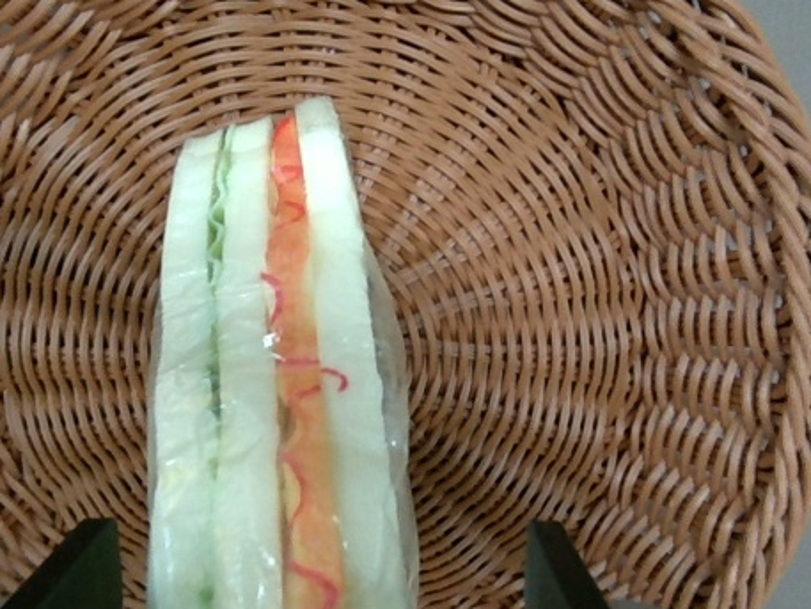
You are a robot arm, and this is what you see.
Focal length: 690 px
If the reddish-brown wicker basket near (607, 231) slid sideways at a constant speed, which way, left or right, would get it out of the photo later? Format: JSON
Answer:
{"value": "left"}
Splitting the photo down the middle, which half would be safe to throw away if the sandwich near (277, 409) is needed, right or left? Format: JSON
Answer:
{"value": "right"}
